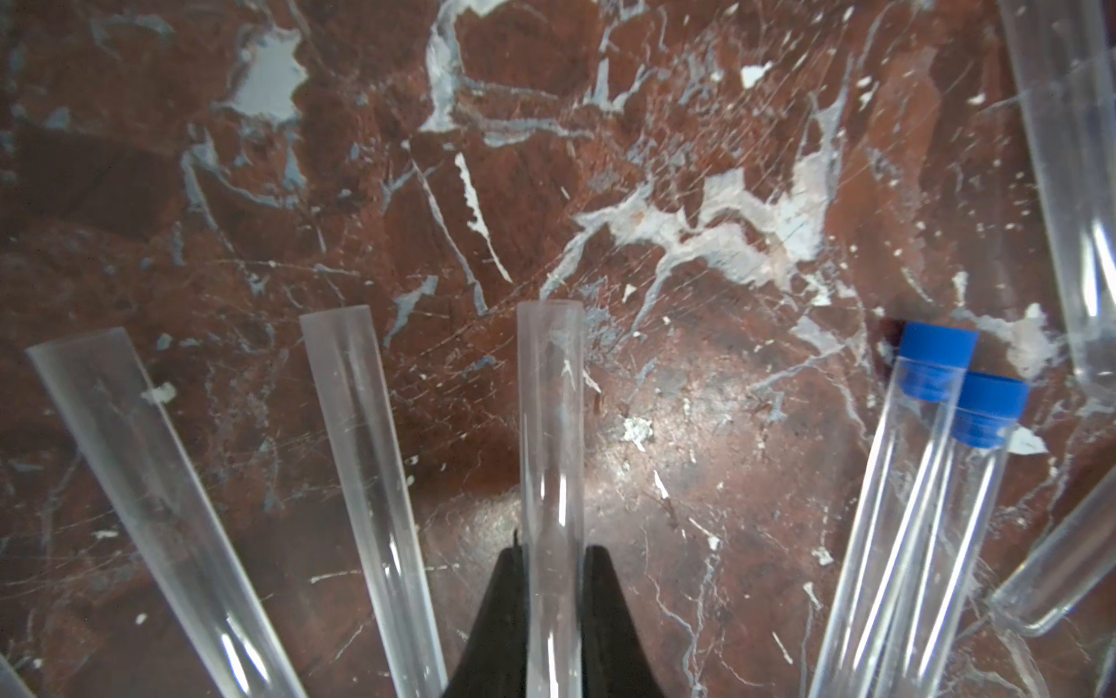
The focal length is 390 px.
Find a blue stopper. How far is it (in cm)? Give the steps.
Location: (939, 347)
Edges: (929, 401), (940, 326)
Size in pixels = sqrt((940 - 929)^2 + (401 - 326)^2) = 76 px
Real size: about 2.1 cm
Distance from the camera = focal length * real size / size in pixels = 390 * 2.1 / 76 = 10.8 cm
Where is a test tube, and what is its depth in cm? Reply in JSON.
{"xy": [90, 369], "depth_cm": 9.6}
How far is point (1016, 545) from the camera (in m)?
0.14
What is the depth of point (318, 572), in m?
0.11
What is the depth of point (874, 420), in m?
0.13
